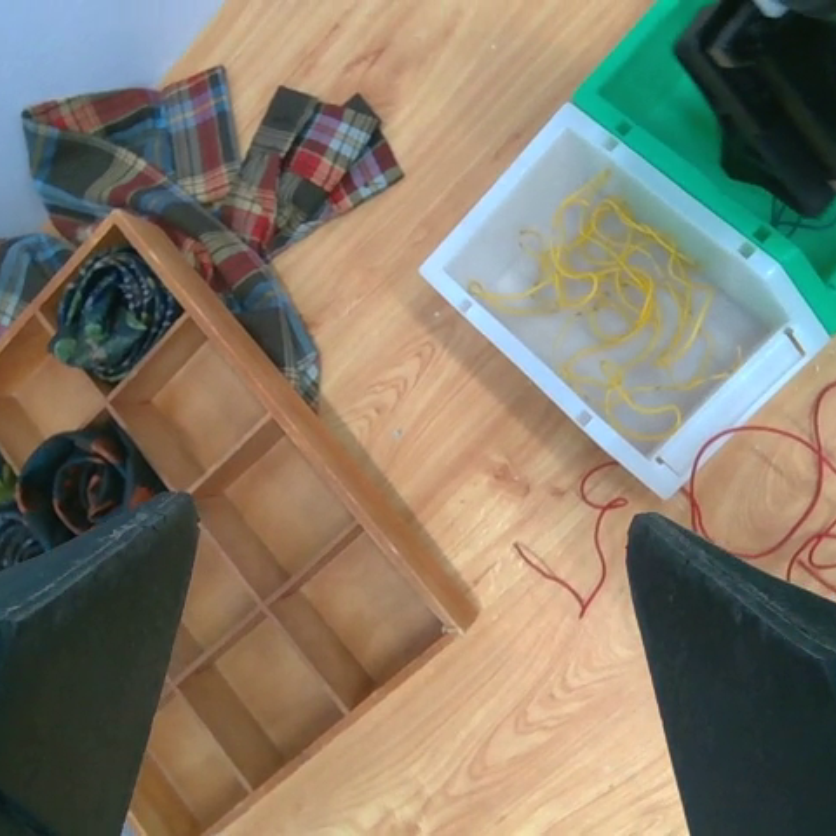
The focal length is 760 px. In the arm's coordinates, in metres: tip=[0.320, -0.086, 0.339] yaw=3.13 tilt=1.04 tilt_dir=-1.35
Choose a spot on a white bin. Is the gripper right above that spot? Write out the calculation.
White bin: at (765, 326)
Going straight down, the gripper lands at: (612, 524)
Offset right in the image ≈ 0.086 m
Offset up in the image ≈ 0.110 m
Image right, in the arm's axes = (cos(yaw), sin(yaw)) = (cos(3.13), sin(3.13)) = (-1.000, 0.012)
Image up, in the arm's axes = (-sin(yaw), cos(yaw)) = (-0.012, -1.000)
Move = offset right × image right + offset up × image up = 0.086 × (-1.000, 0.012) + 0.110 × (-0.012, -1.000) = (-0.087, -0.109) m
Target = tip + move = (0.320, -0.086) + (-0.087, -0.109) = (0.233, -0.195) m
Length of the move = √((-0.087)² + (-0.109)²) = 0.139 m
Lined up (within 0.02 m)? 0.139 ≥ 0.02, so no
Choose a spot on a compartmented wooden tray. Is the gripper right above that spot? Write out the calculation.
Compartmented wooden tray: at (330, 601)
Going straight down, the gripper lands at: (612, 524)
Offset right in the image ≈ -0.179 m
Offset up in the image ≈ -0.055 m
Image right, in the arm's axes = (cos(yaw), sin(yaw)) = (cos(3.13), sin(3.13)) = (-1.000, 0.012)
Image up, in the arm's axes = (-sin(yaw), cos(yaw)) = (-0.012, -1.000)
Move = offset right × image right + offset up × image up = -0.179 × (-1.000, 0.012) + (-0.055) × (-0.012, -1.000) = (0.180, 0.053) m
Target = tip + move = (0.320, -0.086) + (0.180, 0.053) = (0.500, -0.033) m
Length of the move = √(0.180² + 0.053²) = 0.188 m
Lined up (within 0.02 m)? 0.188 ≥ 0.02, so no
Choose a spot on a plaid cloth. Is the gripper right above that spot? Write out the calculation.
Plaid cloth: at (119, 309)
Going straight down, the gripper lands at: (612, 524)
Offset right in the image ≈ -0.286 m
Offset up in the image ≈ 0.127 m
Image right, in the arm's axes = (cos(yaw), sin(yaw)) = (cos(3.13), sin(3.13)) = (-1.000, 0.012)
Image up, in the arm's axes = (-sin(yaw), cos(yaw)) = (-0.012, -1.000)
Move = offset right × image right + offset up × image up = -0.286 × (-1.000, 0.012) + 0.127 × (-0.012, -1.000) = (0.284, -0.130) m
Target = tip + move = (0.320, -0.086) + (0.284, -0.130) = (0.604, -0.216) m
Length of the move = √(0.284² + (-0.130)²) = 0.312 m
Lined up (within 0.02 m)? 0.312 ≥ 0.02, so no
